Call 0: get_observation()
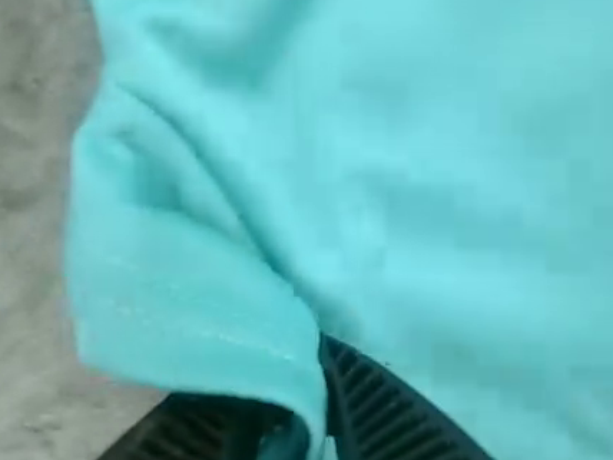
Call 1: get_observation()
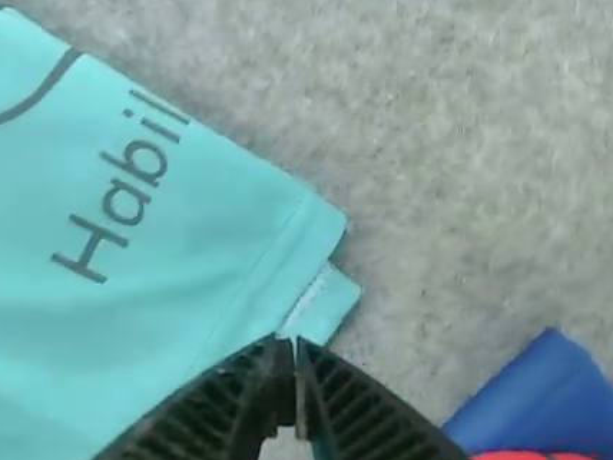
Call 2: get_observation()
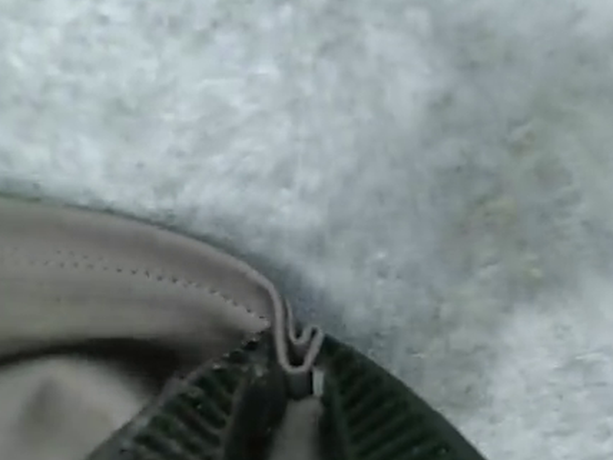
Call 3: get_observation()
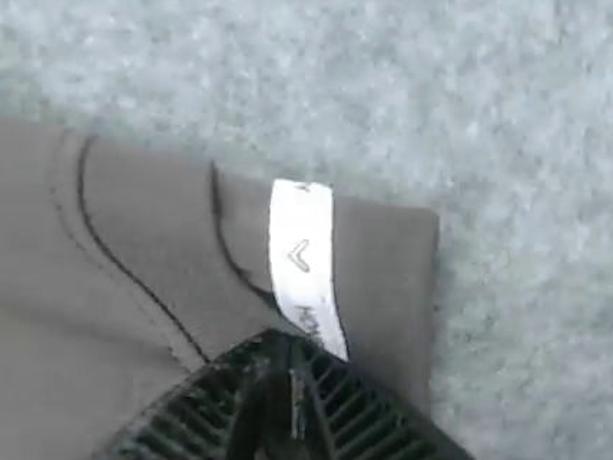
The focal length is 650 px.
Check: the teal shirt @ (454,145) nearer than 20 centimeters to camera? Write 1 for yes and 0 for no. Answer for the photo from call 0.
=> 1
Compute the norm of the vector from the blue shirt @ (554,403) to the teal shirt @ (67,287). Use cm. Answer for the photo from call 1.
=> 15.9
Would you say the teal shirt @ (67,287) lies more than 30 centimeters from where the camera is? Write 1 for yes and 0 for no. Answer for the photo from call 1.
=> 0
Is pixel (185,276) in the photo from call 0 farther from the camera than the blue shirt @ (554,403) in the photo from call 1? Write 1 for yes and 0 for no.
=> 0
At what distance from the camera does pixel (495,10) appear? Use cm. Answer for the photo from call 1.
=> 22.2
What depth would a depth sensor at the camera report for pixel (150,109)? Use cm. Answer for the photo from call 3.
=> 11.8
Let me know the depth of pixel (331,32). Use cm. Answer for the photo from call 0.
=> 11.8
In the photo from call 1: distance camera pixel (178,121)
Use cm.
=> 19.2
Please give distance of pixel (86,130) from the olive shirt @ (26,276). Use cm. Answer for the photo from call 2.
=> 3.4
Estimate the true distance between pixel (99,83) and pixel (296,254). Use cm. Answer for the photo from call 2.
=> 4.5
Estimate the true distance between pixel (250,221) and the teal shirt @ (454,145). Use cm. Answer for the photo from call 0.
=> 4.2
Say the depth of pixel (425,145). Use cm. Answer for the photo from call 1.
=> 22.2
